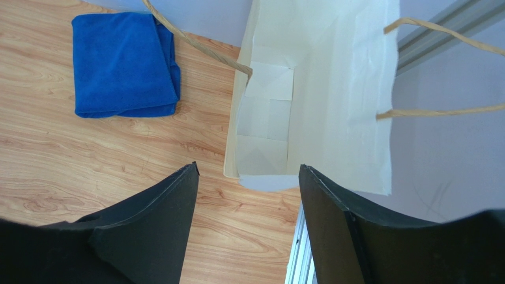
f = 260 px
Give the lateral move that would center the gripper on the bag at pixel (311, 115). 3.4 inches right
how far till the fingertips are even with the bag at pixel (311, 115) 6.6 inches
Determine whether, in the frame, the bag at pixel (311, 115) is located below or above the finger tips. above
